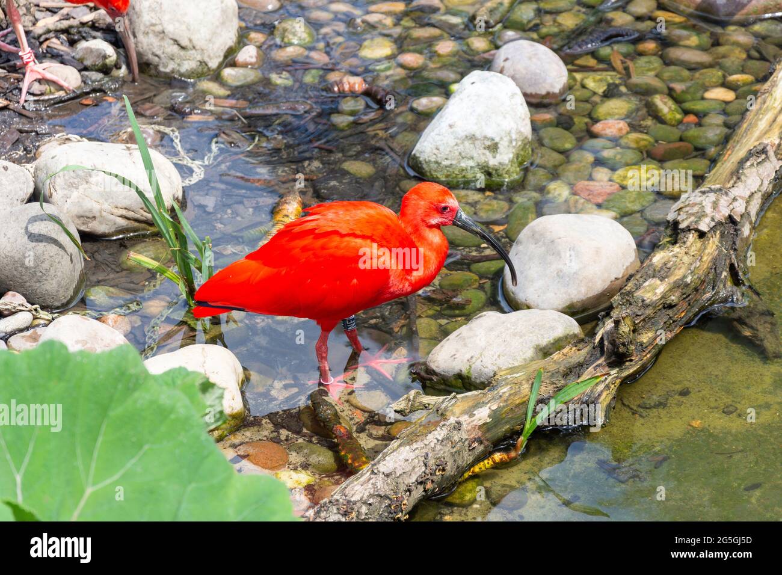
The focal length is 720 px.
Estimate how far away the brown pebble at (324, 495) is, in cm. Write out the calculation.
Opposite edges: (311, 502), (338, 485)
Actual span ≈ 14.4 cm
Span in pixels = √((338 − 311)² + (502 − 485)²) = 32 px
Depth = focal length × actual span ÷ span in pixels = 720 × 14.4 ÷ 32 = 324.0 cm
